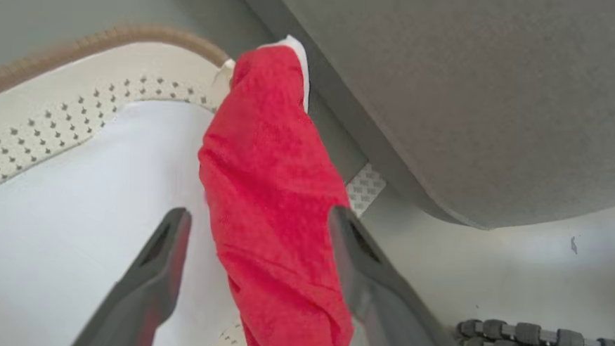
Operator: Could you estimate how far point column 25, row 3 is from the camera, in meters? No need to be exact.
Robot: The depth is 0.33 m.
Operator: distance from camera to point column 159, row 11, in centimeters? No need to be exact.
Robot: Close to 41 cm.
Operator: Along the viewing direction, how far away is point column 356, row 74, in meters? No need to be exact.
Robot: About 0.33 m.
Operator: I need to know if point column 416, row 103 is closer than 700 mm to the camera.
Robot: Yes.
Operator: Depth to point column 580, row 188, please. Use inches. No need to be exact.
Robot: Close to 12 in.
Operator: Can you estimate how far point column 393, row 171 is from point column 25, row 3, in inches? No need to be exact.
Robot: About 17 in.
